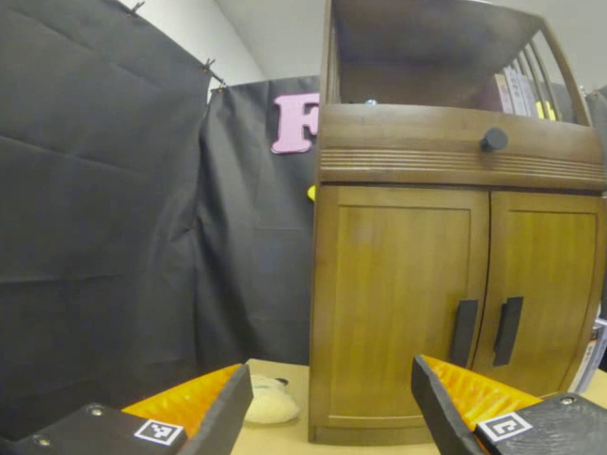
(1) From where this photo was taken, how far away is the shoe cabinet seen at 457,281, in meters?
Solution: 0.427 m.
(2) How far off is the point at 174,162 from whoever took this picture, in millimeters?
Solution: 1194 mm.
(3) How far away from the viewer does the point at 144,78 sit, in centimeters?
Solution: 101.7 cm.
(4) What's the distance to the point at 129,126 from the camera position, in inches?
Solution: 38.4 in.
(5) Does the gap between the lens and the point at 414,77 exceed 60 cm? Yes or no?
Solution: Yes.
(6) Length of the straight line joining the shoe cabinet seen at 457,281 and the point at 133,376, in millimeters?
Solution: 1120 mm.
